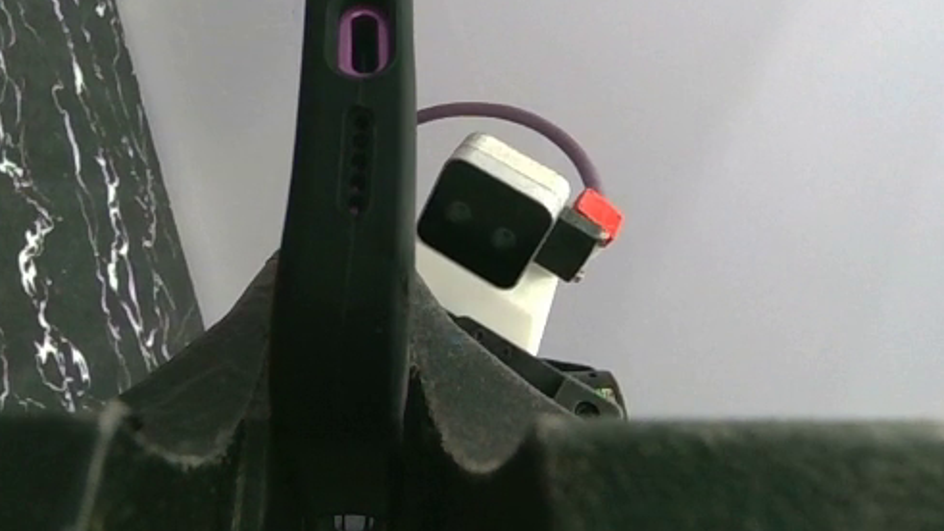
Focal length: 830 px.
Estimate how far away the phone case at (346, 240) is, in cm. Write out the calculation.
True size ≈ 1.3 cm
Edge pixels: (284, 237), (412, 245)
Size in the image = sqrt((412 - 284)^2 + (245 - 237)^2) = 128 px
Distance from the camera = focal length * true size / size in the image = 830 * 1.3 / 128 = 8.4 cm
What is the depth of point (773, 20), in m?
0.70
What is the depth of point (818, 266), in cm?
70.3
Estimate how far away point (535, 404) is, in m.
0.08
